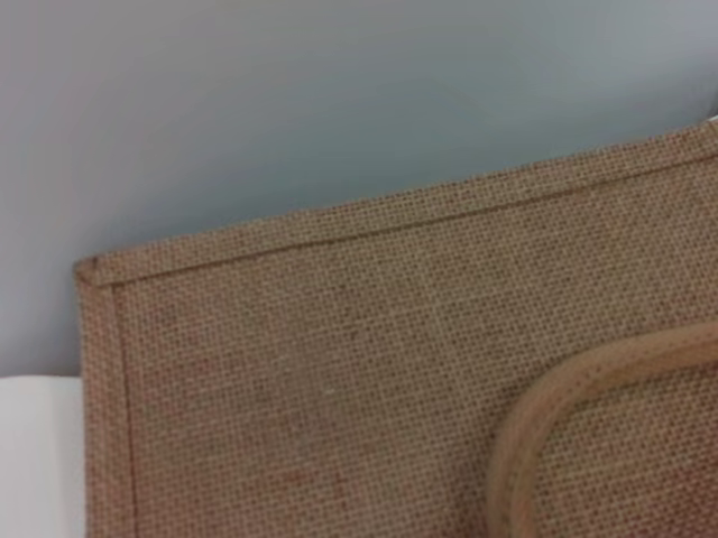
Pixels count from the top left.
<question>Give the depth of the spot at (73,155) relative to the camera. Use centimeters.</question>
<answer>20.6 centimeters.</answer>
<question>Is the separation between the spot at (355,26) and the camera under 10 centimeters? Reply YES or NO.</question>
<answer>NO.</answer>
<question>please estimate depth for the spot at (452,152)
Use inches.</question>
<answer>9.9 inches.</answer>
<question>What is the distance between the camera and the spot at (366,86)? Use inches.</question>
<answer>8.7 inches.</answer>
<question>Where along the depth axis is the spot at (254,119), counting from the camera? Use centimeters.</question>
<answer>21.6 centimeters.</answer>
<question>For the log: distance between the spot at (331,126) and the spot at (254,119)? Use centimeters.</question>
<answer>2.6 centimeters.</answer>
